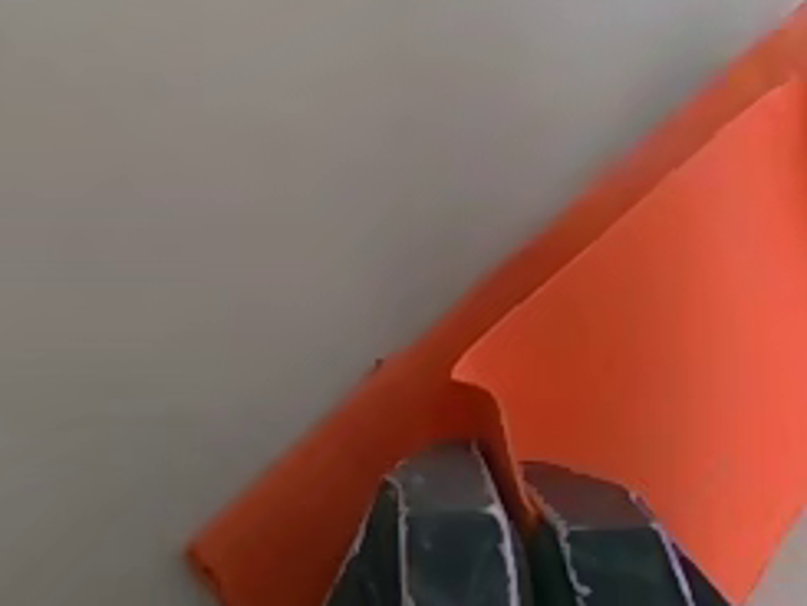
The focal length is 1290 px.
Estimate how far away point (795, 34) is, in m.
0.176
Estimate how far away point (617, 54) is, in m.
0.158
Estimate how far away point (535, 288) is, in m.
0.129
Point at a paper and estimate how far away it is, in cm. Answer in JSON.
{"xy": [709, 298], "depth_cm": 13.0}
